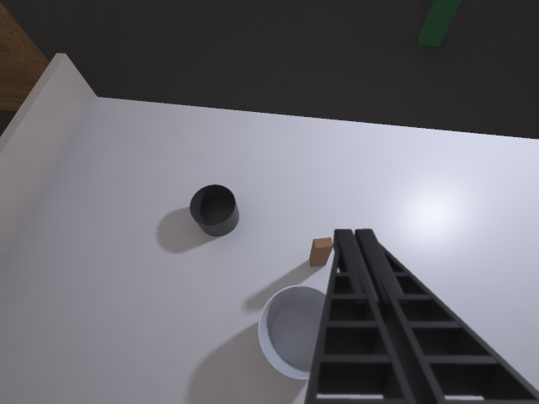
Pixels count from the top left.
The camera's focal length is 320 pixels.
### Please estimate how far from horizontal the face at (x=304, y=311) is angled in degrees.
0

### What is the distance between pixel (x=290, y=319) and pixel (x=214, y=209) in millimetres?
231

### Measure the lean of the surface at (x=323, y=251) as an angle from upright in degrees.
1

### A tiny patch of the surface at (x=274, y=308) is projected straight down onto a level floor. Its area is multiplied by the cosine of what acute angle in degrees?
79

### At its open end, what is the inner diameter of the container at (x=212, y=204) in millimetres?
75

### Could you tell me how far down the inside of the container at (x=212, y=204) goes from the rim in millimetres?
49

